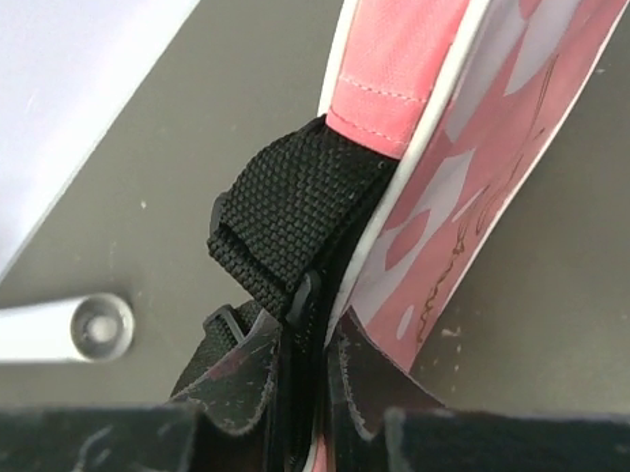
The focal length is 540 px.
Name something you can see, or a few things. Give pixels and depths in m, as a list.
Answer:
- black webbing strap (294, 222): 0.099 m

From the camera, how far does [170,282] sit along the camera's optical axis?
0.504 metres

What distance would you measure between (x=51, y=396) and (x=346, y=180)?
0.652 m

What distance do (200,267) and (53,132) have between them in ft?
0.886

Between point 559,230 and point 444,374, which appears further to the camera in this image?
point 444,374

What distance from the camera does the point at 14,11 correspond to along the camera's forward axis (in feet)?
1.561

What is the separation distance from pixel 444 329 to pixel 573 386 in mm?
79

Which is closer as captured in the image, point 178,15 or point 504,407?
point 504,407

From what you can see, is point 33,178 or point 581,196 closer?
point 581,196

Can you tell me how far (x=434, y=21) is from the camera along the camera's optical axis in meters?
0.086

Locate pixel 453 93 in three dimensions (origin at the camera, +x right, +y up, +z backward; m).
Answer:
(0.024, 0.025, -0.091)

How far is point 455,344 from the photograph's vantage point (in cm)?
32.3

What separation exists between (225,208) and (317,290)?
0.078 feet

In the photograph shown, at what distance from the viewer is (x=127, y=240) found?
1.823ft

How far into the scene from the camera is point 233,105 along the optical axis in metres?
0.470

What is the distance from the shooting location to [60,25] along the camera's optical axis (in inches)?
19.78

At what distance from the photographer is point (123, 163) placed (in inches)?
22.55

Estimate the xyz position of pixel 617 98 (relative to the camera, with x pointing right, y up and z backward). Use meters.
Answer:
(0.161, 0.073, -0.277)
